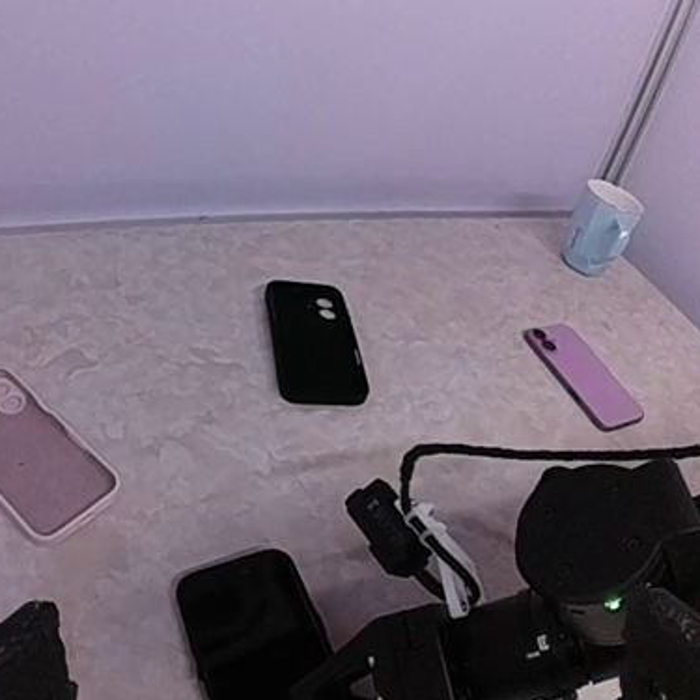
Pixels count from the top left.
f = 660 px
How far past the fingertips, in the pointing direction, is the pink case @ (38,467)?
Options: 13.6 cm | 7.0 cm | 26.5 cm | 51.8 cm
26.5 cm
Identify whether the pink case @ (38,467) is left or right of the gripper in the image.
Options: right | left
left
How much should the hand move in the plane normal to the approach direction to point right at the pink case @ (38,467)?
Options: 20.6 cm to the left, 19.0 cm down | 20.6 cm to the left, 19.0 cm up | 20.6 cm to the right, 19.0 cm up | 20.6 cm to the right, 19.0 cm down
20.6 cm to the left, 19.0 cm down
